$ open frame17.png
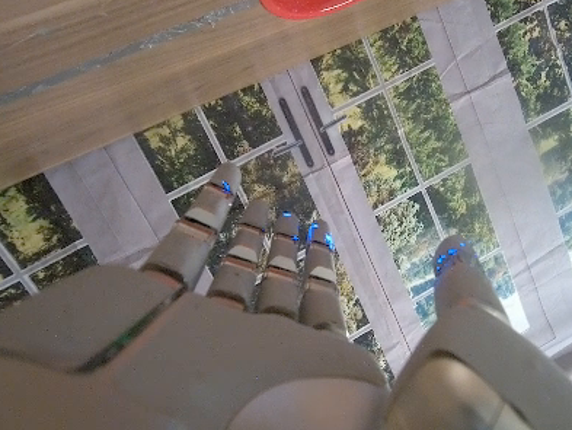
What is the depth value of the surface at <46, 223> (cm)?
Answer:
About 61.0 centimetres from the camera.
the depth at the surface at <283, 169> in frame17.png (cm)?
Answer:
Close to 61.8 centimetres.
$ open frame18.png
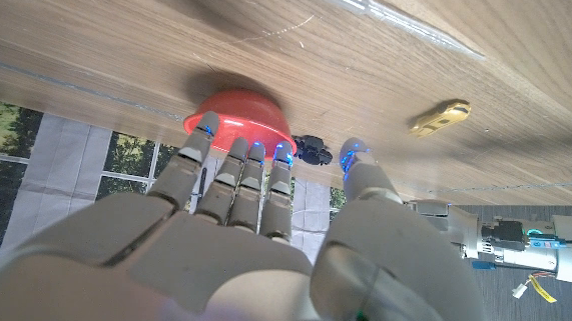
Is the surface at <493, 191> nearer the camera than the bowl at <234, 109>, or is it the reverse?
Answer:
The bowl at <234, 109> is closer to the camera.
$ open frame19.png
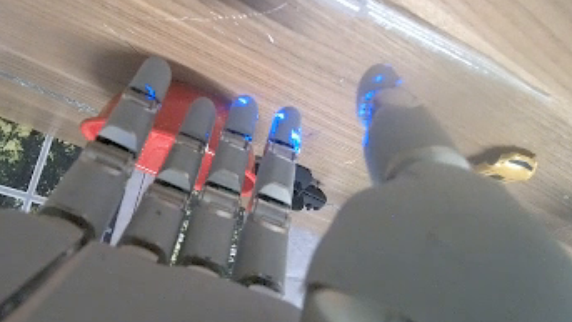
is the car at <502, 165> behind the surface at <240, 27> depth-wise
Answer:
Yes
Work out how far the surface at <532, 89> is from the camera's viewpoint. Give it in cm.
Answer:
I'd estimate 20.5 centimetres.
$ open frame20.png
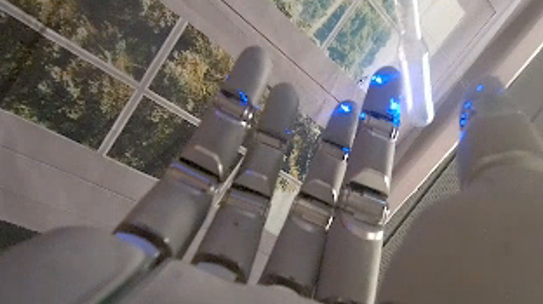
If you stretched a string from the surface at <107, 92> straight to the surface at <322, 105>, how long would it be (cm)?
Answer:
Estimated: 34.1 centimetres.
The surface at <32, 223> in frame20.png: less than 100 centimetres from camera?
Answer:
Yes
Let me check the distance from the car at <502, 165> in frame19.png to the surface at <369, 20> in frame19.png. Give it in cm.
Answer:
The distance is about 14.9 centimetres.
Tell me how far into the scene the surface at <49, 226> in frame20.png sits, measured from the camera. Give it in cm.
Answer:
That's 67.9 centimetres.
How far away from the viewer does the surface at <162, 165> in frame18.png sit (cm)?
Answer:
About 62.9 centimetres from the camera.
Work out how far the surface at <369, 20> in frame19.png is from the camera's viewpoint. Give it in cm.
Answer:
I'd say 18.7 centimetres.
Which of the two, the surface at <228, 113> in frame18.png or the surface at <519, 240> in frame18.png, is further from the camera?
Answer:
That's the surface at <519, 240> in frame18.png.
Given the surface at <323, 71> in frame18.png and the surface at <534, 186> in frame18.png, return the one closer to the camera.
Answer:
That would be the surface at <323, 71> in frame18.png.
